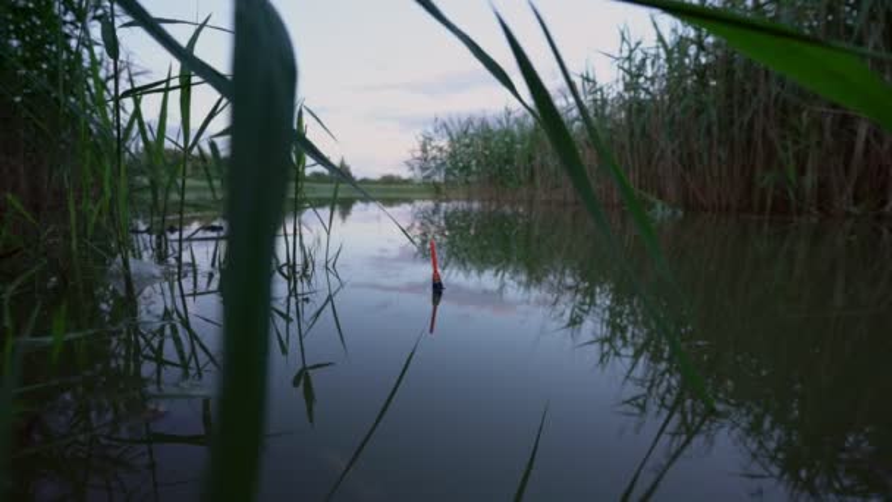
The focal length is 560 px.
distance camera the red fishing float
1012 millimeters.
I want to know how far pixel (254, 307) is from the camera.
254 millimeters.
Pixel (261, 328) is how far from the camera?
255 millimeters.
